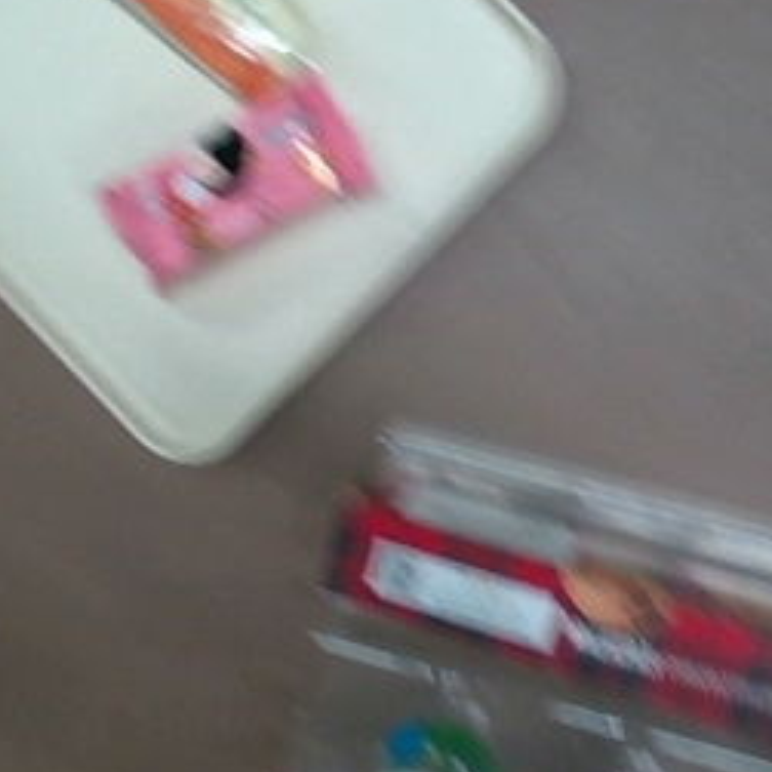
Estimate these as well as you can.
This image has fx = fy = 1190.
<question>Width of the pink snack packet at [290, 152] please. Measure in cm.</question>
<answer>approx. 4.9 centimeters</answer>
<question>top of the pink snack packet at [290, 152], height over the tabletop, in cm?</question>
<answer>approx. 3.4 centimeters</answer>
